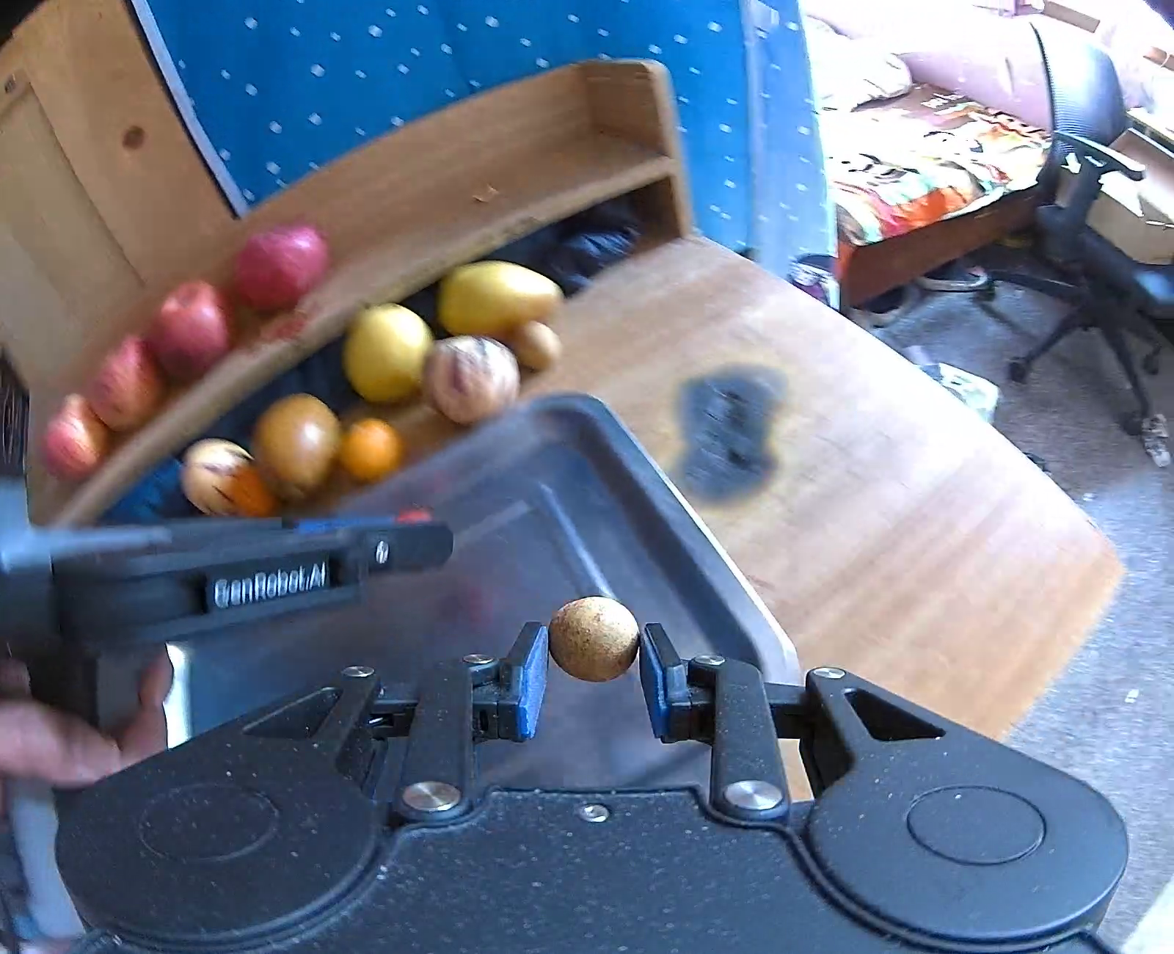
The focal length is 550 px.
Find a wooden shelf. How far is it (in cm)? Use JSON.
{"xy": [456, 184], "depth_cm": 35.8}
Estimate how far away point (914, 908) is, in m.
0.034
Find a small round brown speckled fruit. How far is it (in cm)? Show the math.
Location: (593, 639)
Edge pixels: (593, 596), (593, 682)
Size in pixels = 682 - 596 = 86 px
Actual size: about 2.2 cm
Depth = focal length * actual size / size in pixels = 550 * 2.2 / 86 = 14.1 cm
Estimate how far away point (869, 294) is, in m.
1.109
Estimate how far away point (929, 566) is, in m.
0.189
